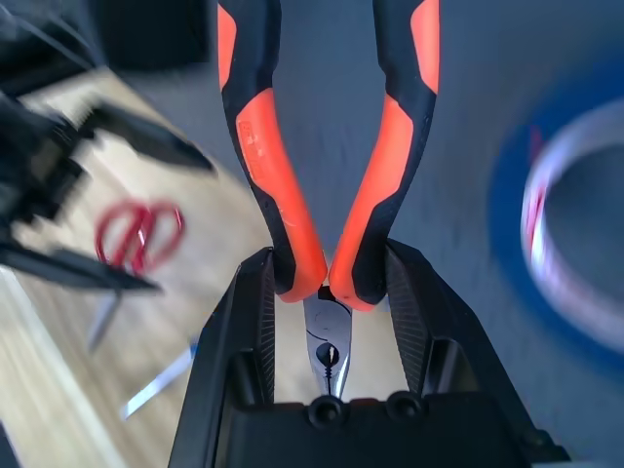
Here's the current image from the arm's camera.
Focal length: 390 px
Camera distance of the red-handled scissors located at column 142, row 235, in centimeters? 39.0 cm
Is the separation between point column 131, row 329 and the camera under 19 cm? No
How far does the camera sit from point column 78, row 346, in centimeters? 32.3 cm
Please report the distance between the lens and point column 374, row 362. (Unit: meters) 0.328 m
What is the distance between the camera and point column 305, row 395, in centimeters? 31.1 cm
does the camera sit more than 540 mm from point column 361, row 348 No
